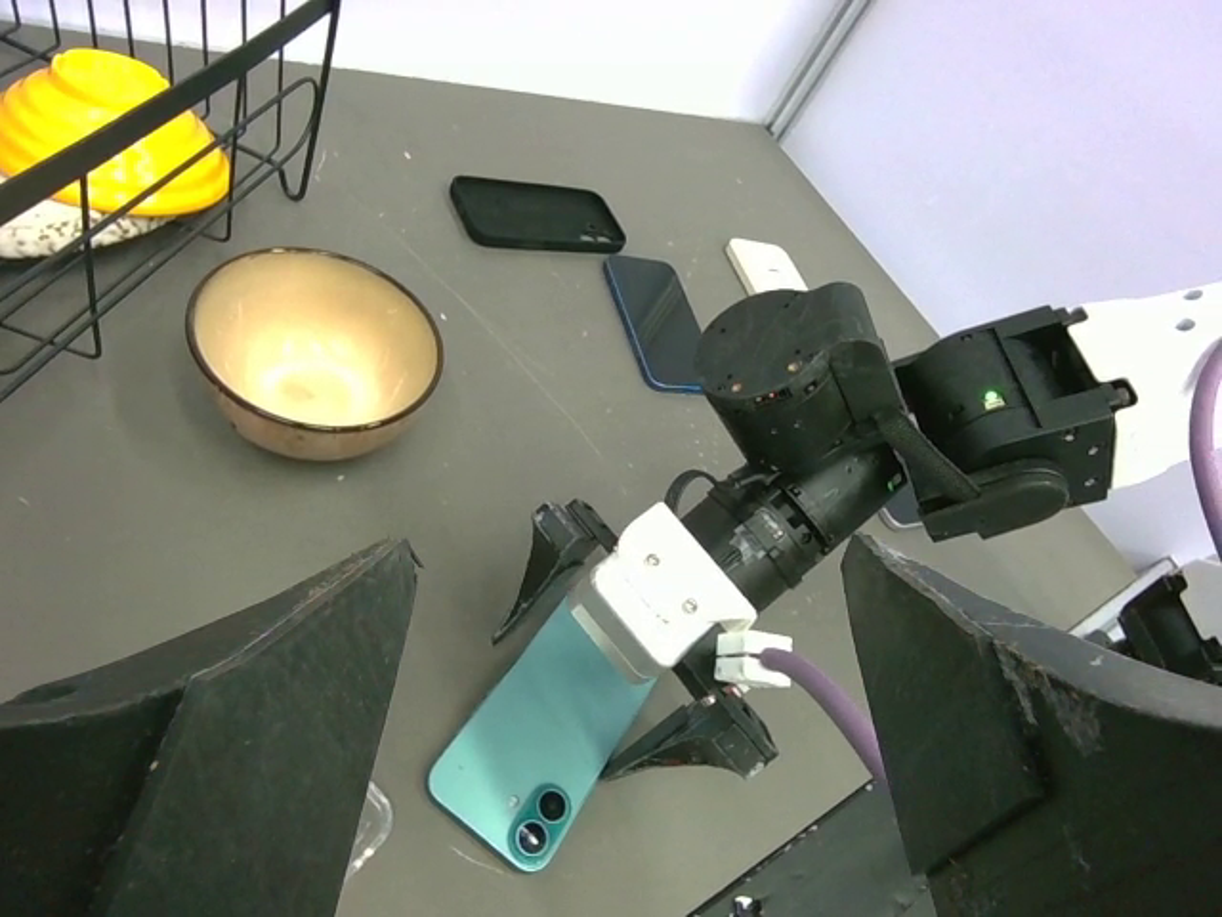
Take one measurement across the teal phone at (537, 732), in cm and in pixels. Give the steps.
True size ≈ 7.1 cm
Edge pixels: (489, 695), (598, 779)
Size in pixels = sqrt((598 - 489)^2 + (779 - 695)^2) = 138 px
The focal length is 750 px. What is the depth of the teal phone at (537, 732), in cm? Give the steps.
Distance = focal length * true size / size in pixels = 750 * 7.1 / 138 = 38.6 cm
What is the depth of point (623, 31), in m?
0.800
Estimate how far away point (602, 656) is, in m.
0.425
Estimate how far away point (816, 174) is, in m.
1.013
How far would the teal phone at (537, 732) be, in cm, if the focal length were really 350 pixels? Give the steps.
Distance = focal length * true size / size in pixels = 350 * 7.1 / 138 = 18.0 cm
